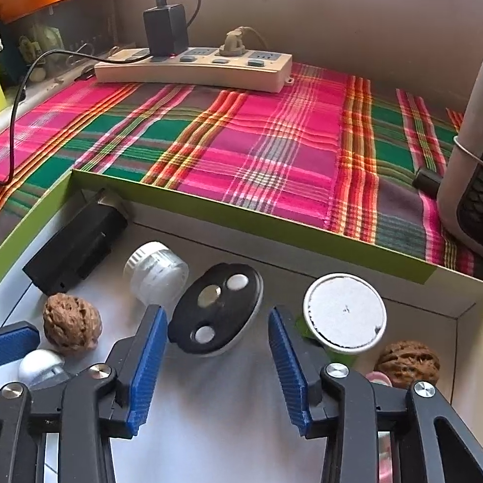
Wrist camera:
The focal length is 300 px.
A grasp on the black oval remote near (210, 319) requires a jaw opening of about 4.5 cm.
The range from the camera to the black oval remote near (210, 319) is 11.8 cm.
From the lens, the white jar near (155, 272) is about 12.8 cm away.
